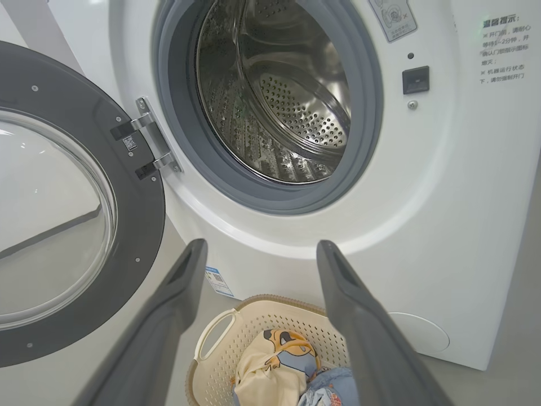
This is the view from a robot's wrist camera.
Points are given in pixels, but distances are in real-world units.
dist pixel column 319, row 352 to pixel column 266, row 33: 0.695 m
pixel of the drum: column 283, row 96
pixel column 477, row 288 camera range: 0.344 m
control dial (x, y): control dial not found
